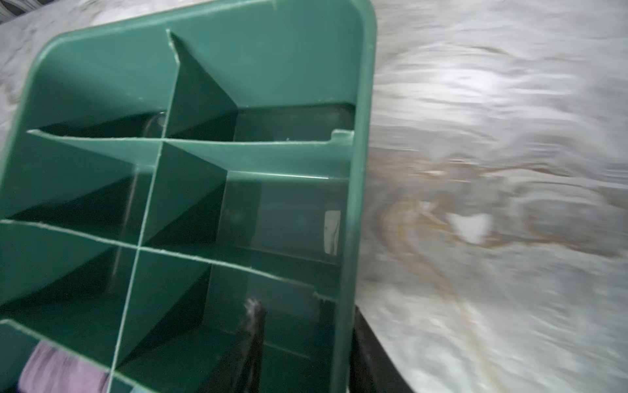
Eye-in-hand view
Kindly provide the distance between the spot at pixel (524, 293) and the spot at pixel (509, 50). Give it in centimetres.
roughly 14.2 centimetres

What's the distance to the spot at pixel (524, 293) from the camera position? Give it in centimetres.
roughly 12.3 centimetres

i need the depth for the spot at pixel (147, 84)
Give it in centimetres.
roughly 16.2 centimetres

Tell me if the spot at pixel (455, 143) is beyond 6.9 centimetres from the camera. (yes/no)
yes

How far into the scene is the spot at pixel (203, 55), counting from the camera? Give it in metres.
roughly 0.132 metres

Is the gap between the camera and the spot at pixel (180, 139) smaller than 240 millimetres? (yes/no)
yes

